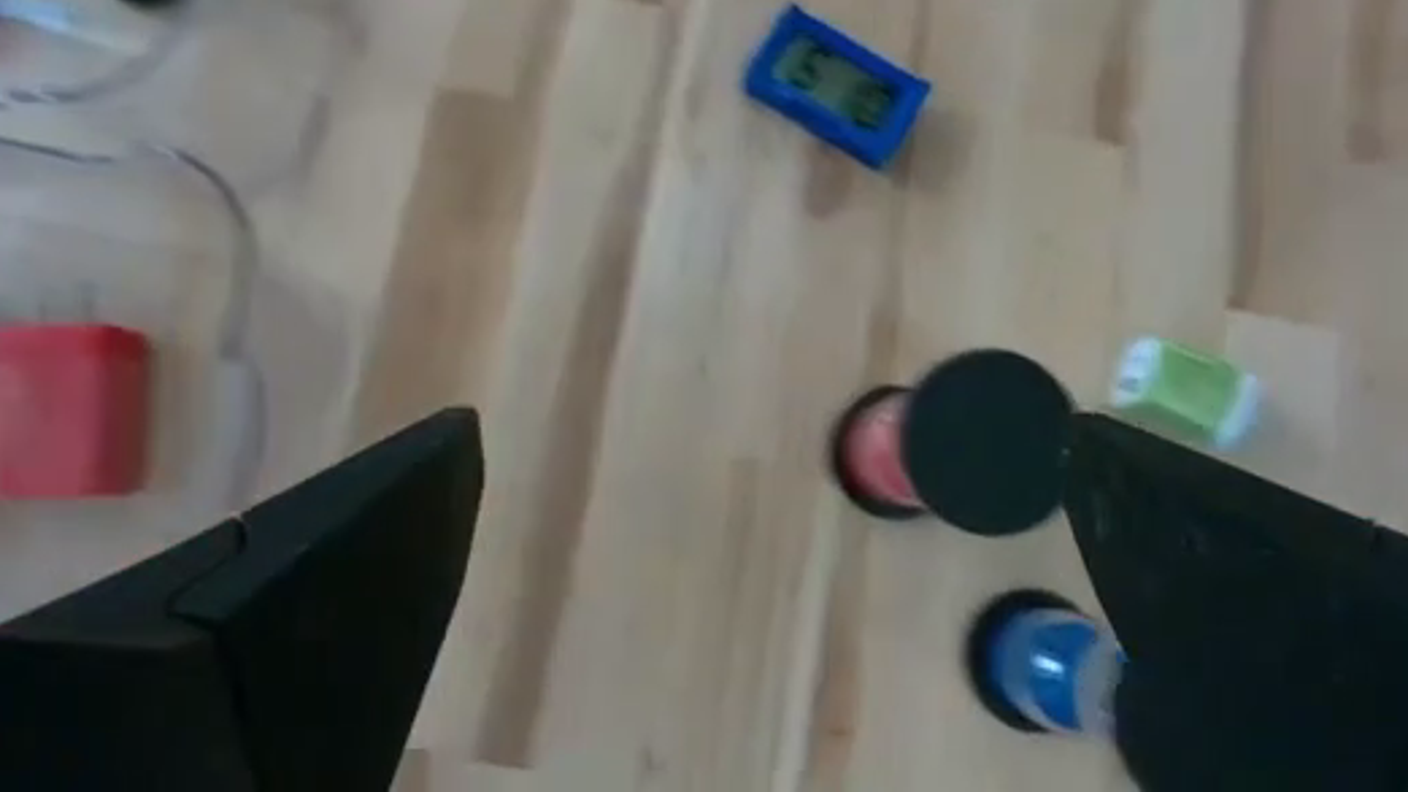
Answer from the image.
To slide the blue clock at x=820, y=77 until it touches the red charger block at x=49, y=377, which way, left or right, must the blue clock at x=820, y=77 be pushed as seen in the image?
left

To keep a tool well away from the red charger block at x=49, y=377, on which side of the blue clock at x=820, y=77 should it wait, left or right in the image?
right

